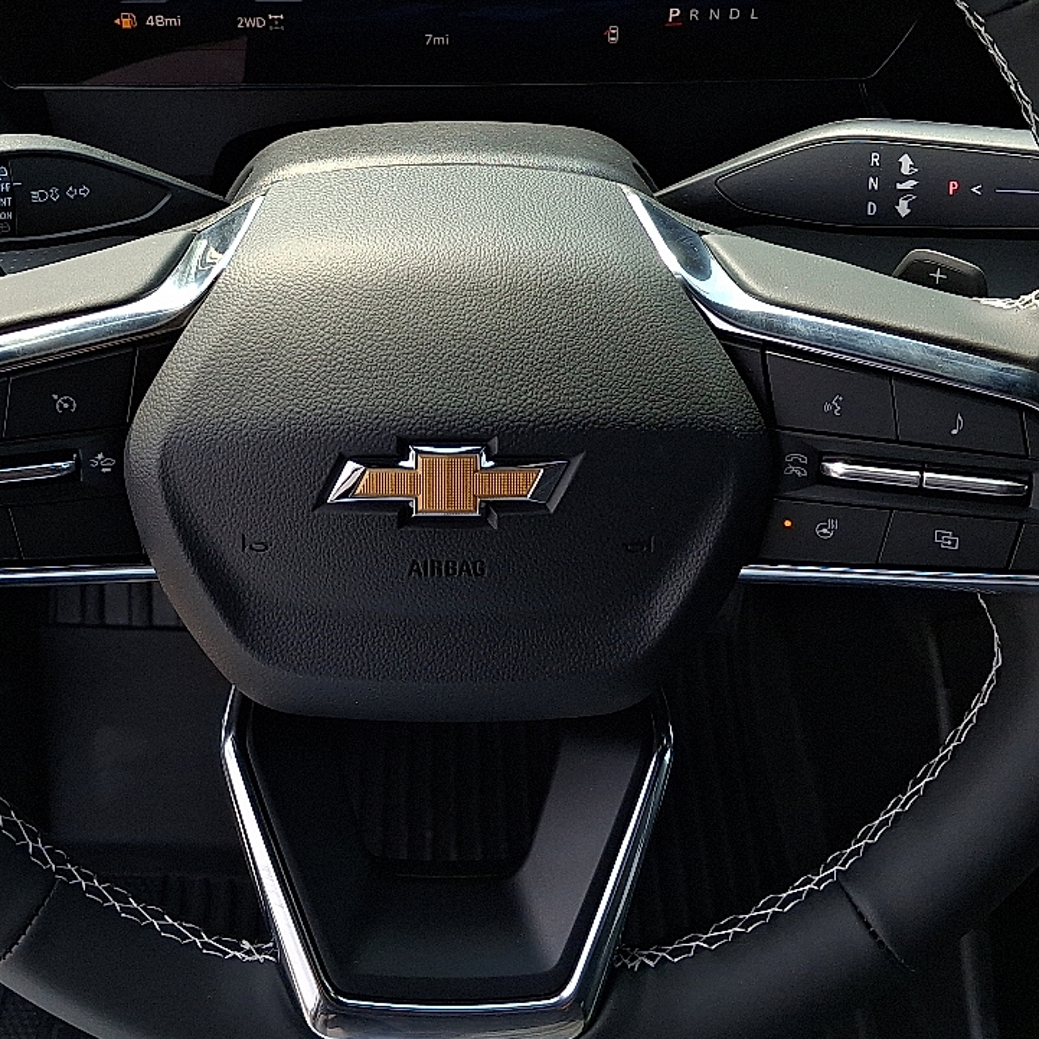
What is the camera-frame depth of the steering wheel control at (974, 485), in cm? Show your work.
Edge pixels: (919, 479), (1028, 490)
Physical size parallel to the image plane ≈ 2.7 cm
Size in the image = √((1028 − 919)² + (490 − 479)²) = 110 px
Focal length ≈ 1660 px
Depth = focal length × physical size / size in the image = 1660 × 2.7 / 110 = 40.7 cm
